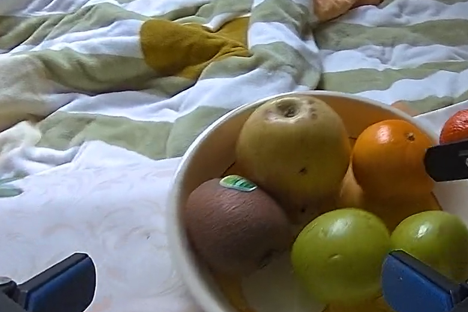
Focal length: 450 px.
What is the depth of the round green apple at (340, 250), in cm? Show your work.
Actual span ≈ 4.9 cm
Opposite edges: (340, 209), (340, 303)
Apparent span = 303 - 209 = 94 px
Depth = focal length * actual span / apparent span = 450 * 4.9 / 94 = 23.5 cm
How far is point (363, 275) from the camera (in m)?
0.213
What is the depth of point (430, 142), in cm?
27.3
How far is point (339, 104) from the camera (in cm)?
32.0
